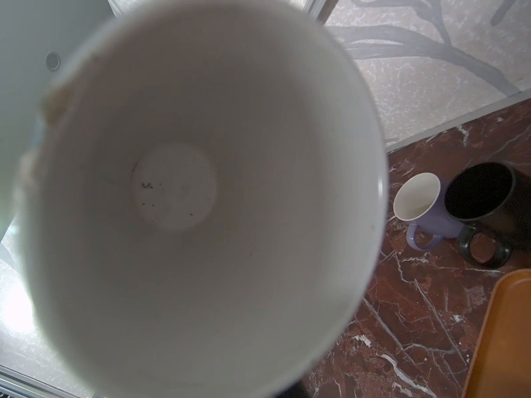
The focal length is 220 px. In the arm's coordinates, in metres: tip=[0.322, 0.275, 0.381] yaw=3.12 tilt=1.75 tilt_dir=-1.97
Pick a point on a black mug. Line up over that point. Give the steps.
Black mug: at (491, 200)
Where the gripper would land: right of the image
Gap right in the image ≈ 0.202 m (as if seen from straight overhead; perspective puts the point's pixel left of the landing spot)
Gap up in the image ≈ 0.231 m
Image right, in the arm's axes = (cos(yaw), sin(yaw)) = (cos(3.12), sin(3.12)) = (-1.000, 0.022)
Image up, in the arm's axes = (-sin(yaw), cos(yaw)) = (-0.022, -1.000)
Move = gap right * image right + gap up * image up = 0.202 * (-1.000, 0.022) + 0.231 * (-0.022, -1.000) = (-0.207, -0.227) m
Goal = tip + move = (0.322, 0.275) + (-0.207, -0.227) = (0.115, 0.048) m
Distance to move = sqrt((-0.207)^2 + (-0.227)^2) = 0.307 m
Lined up before moving (within 0.02 m)? 0.307 >= 0.02, so no
